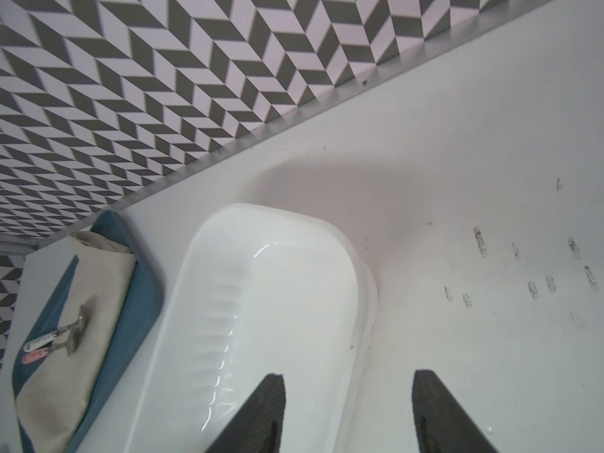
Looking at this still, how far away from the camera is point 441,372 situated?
16.4cm

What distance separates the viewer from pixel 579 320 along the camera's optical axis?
13.7cm

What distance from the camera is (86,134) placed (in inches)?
12.09

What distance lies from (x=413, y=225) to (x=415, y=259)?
2.6 cm

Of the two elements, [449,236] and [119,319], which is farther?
[119,319]

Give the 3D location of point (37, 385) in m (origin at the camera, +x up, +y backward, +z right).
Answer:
(-0.210, -0.387, -0.370)

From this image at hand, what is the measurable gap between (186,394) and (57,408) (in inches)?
10.43

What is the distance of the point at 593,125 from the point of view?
0.514 feet

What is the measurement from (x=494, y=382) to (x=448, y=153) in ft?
0.516

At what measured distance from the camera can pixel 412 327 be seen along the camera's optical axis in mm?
179

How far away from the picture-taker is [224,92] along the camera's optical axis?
26.3cm

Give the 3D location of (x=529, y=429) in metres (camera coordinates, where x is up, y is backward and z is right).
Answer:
(-0.114, -0.137, 0.137)

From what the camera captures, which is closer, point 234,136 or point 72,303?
point 234,136

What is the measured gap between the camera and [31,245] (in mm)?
541

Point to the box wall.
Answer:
(359, 275)

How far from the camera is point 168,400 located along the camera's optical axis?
0.218 meters

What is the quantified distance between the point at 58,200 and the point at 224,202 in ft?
0.965

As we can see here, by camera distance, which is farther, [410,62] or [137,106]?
[137,106]
